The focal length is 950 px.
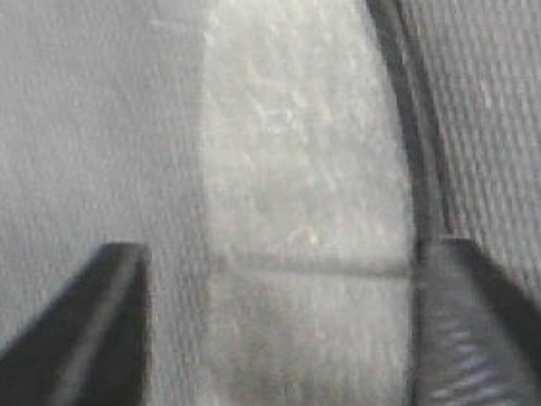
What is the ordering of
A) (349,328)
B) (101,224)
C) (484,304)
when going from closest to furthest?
1. (484,304)
2. (349,328)
3. (101,224)

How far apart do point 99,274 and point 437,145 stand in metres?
0.057

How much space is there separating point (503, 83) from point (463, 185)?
16mm

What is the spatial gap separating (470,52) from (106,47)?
0.064 meters

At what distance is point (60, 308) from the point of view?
10.4cm

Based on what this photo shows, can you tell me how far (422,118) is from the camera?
0.470 ft

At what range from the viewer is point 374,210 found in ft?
0.424

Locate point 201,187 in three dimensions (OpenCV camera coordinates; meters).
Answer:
(-0.012, -0.003, 0.161)

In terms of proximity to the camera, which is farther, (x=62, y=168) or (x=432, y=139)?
(x=62, y=168)

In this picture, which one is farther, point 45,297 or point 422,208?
point 45,297

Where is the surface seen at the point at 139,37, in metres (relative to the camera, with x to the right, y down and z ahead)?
(-0.023, -0.028, 0.163)

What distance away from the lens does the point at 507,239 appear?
0.141 m

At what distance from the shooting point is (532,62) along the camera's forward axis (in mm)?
137

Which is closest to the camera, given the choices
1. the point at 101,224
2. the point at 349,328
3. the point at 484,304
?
the point at 484,304

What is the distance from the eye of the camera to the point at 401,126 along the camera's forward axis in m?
0.132

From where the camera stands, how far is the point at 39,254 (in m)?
0.176

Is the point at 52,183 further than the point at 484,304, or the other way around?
the point at 52,183

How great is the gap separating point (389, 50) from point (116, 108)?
53 mm

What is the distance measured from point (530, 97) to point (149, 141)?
2.54 inches

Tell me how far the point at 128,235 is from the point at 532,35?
0.250 ft

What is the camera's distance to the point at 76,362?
94 mm

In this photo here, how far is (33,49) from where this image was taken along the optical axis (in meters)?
0.171

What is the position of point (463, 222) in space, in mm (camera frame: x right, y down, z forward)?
(29, 3, 143)
